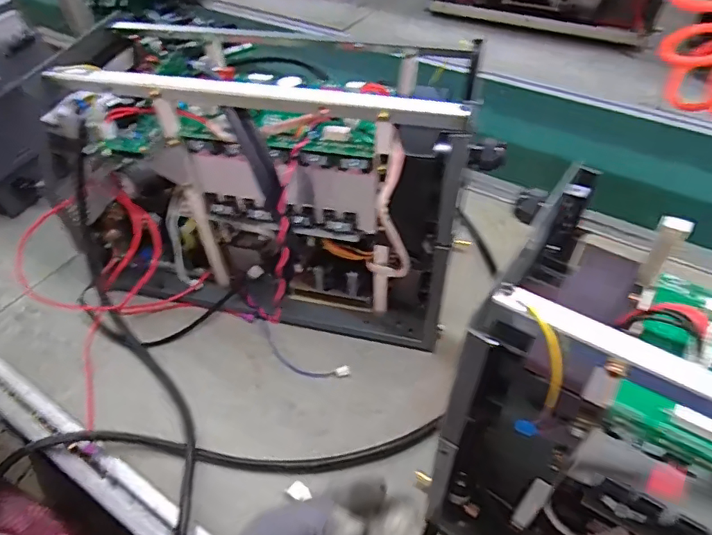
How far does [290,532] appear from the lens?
0.311 m

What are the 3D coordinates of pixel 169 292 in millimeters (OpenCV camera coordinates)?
(-251, 34, 662)

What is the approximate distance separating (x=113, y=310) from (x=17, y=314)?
0.174 m

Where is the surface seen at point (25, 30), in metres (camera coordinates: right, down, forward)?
(-0.472, -0.339, 0.701)

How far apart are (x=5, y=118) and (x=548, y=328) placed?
31.57 inches

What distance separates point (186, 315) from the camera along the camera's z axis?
664 mm

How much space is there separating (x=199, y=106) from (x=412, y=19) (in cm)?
86.9

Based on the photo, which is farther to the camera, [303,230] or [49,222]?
[49,222]

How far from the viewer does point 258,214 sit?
56.9cm

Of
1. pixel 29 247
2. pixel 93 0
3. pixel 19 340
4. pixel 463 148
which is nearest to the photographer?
pixel 463 148

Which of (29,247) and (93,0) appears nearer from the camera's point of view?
(29,247)

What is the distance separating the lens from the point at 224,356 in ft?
1.986

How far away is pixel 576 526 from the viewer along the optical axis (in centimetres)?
43.9

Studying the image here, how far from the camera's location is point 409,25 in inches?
45.97

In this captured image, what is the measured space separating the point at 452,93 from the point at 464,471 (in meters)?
0.373

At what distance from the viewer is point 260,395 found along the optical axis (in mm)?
580

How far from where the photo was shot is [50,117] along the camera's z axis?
1.627ft

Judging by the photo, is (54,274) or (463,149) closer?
(463,149)

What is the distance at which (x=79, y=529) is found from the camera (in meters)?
0.738

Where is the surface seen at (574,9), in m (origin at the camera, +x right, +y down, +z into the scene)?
(0.475, -0.562, 1.111)

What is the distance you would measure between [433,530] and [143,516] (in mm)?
286

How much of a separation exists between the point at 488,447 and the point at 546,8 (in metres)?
1.050

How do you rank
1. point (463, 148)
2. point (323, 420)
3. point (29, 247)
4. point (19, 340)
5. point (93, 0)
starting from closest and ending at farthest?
point (463, 148) → point (323, 420) → point (19, 340) → point (29, 247) → point (93, 0)
